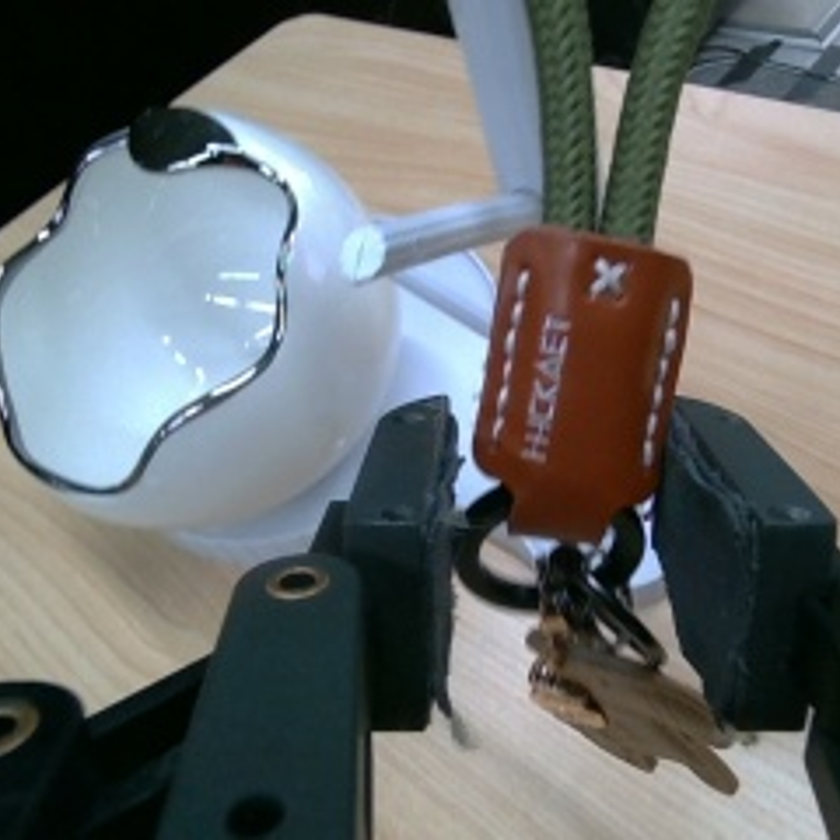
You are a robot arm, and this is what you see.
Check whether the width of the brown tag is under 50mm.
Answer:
Yes.
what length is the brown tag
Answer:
36mm.
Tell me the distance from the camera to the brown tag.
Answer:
85mm.
